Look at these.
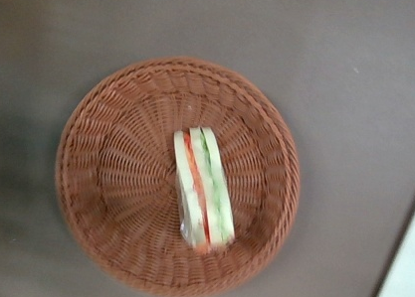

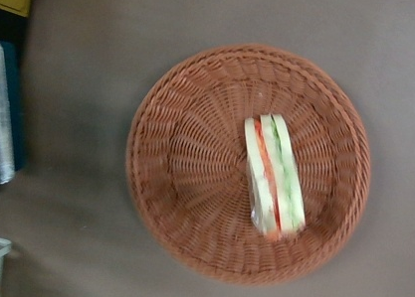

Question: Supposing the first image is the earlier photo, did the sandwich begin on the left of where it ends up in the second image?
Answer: yes

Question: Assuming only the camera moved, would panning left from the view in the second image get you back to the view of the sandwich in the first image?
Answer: no

